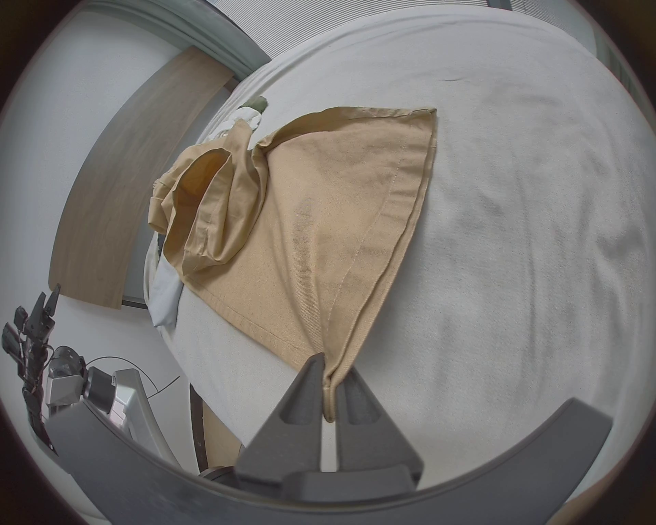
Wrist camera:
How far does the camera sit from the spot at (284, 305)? Roughly 133 millimeters from the viewpoint.
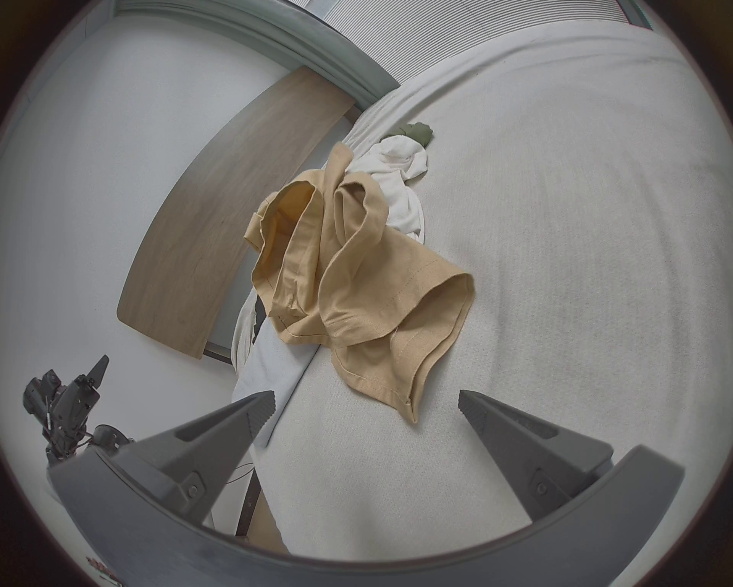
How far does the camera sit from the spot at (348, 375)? Roughly 157 millimeters from the viewpoint.
